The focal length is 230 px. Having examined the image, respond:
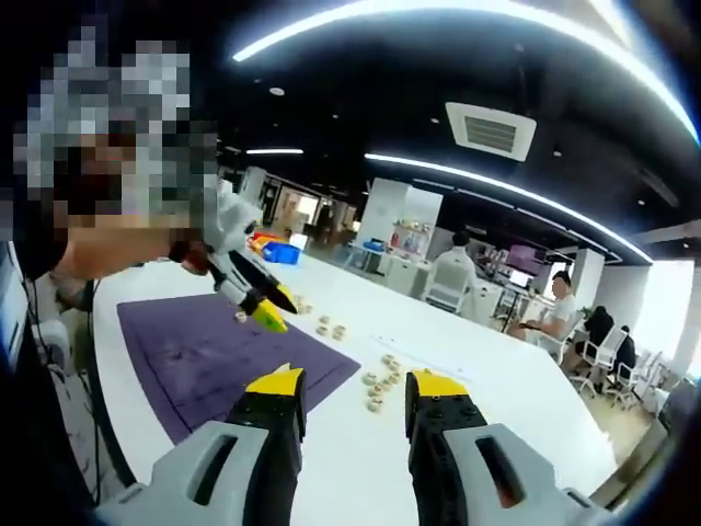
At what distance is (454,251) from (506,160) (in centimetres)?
158.4

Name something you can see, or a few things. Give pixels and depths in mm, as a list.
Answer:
- mat [208, 351]: 308 mm
- blue bin [283, 252]: 1037 mm

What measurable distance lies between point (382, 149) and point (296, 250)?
3.42 m

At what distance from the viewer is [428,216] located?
13.398 feet

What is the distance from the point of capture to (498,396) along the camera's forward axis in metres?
0.40

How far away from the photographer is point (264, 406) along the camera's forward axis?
72mm

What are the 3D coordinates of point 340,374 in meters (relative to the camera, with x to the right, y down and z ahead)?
(-0.029, 0.198, 0.383)

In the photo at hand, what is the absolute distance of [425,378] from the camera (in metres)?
0.09

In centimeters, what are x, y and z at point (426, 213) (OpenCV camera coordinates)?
(131.1, -95.8, 410.4)

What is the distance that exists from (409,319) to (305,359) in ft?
1.60

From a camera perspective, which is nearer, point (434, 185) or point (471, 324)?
point (471, 324)

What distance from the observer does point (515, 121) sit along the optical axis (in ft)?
4.77

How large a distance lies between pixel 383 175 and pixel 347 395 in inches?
210.06

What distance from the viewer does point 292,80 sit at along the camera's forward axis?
84.20 inches

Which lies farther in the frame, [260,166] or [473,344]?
[260,166]

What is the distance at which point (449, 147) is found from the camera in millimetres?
2854

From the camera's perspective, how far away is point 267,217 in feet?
16.29

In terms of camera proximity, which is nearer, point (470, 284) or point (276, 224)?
point (470, 284)
